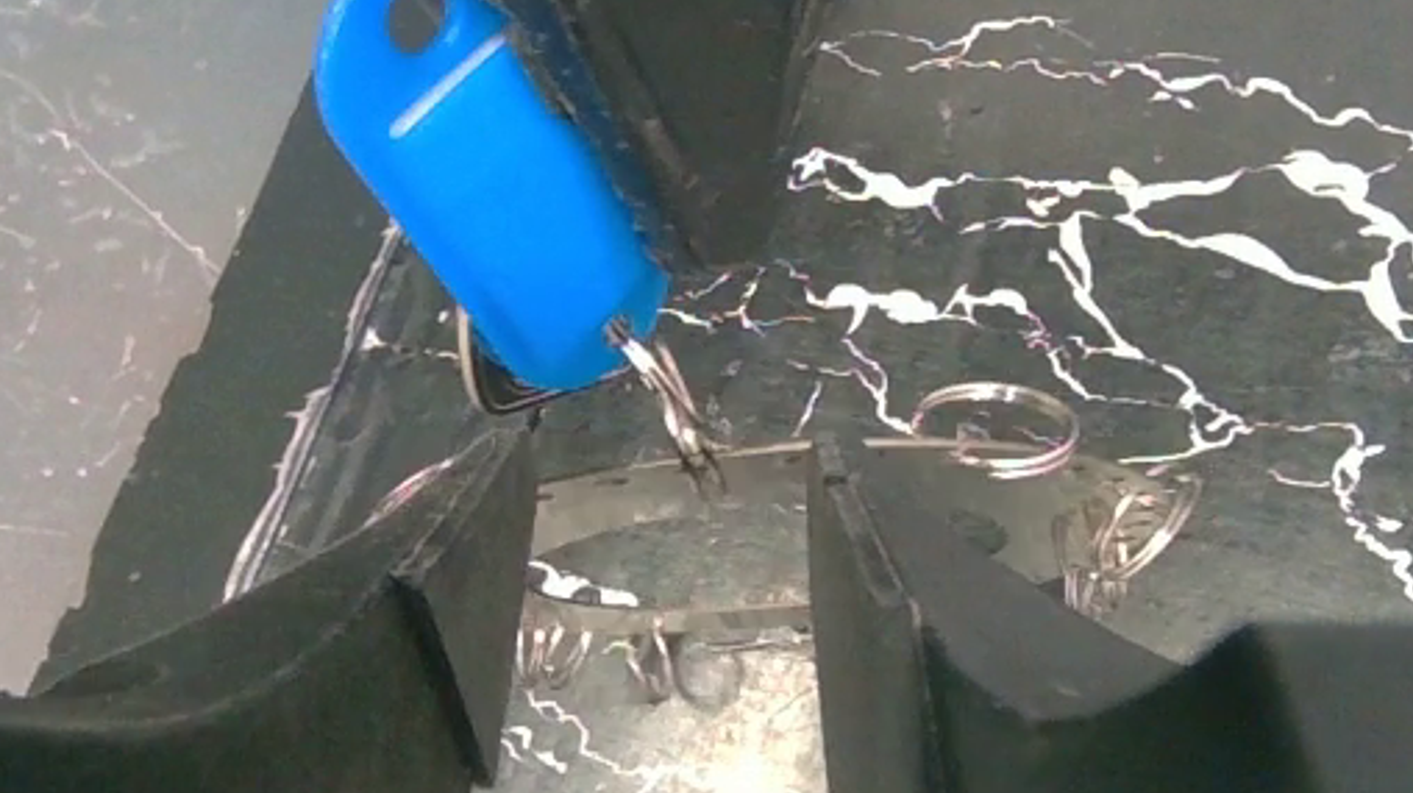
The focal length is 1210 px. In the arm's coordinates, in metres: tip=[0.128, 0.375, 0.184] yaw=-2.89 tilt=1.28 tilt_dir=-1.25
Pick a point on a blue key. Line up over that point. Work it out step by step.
Blue key: at (474, 162)
Going straight down, the gripper lands at: (661, 458)
Gap right in the image ≈ 0.000 m
Gap up in the image ≈ 0.009 m
Image right, in the arm's axes = (cos(yaw), sin(yaw)) = (cos(-2.89), sin(-2.89)) = (-0.969, -0.249)
Image up, in the arm's axes = (-sin(yaw), cos(yaw)) = (0.249, -0.969)
Move = gap right × image right + gap up × image up = 0.000 × (-0.969, -0.249) + 0.009 × (0.249, -0.969) = (0.002, -0.009) m
Goal = tip + move = (0.128, 0.375) + (0.002, -0.009) = (0.130, 0.366) m
Distance to move = √(0.002² + (-0.009)²) = 0.009 m
Already lined up (within 0.02 m)? 0.009 < 0.02, so yes
